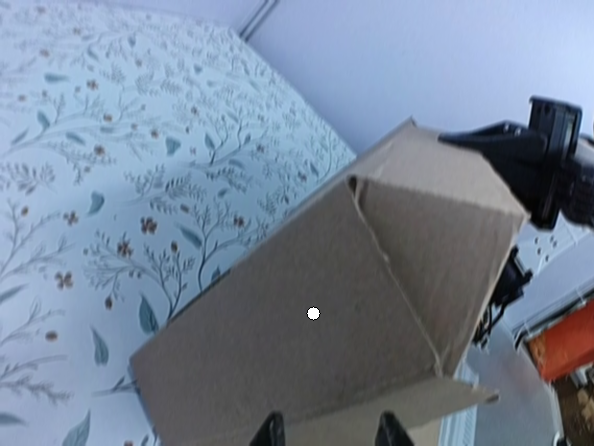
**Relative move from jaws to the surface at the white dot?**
Left: 0.6 centimetres / up: 1.4 centimetres / forward: 3.9 centimetres.

